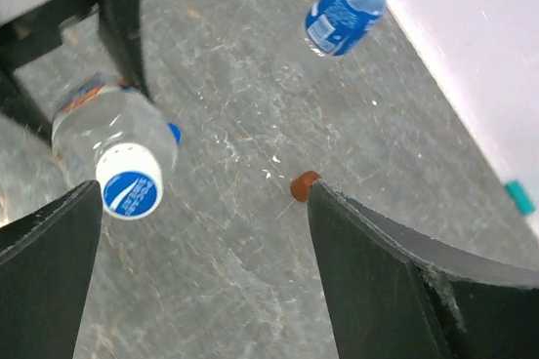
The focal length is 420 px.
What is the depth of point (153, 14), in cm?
55.4
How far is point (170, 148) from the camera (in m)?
0.245
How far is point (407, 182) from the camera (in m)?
0.566
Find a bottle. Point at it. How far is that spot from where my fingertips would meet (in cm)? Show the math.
Where the fingertips would meet: pixel (204, 188), depth: about 15.0 cm
Bottle: pixel (347, 12), depth: about 43.3 cm
Forward = object depth - fingertip depth = 43.3 - 15.0 = 28.3 cm
Right of the fingertips: about 14.4 cm
Down from the fingertips: about -14.9 cm
Straight-line distance = sqrt(forward^2 + right^2 + down^2) = sqrt(28.3^2 + 14.4^2 + (-14.9)^2) = 35.1 cm
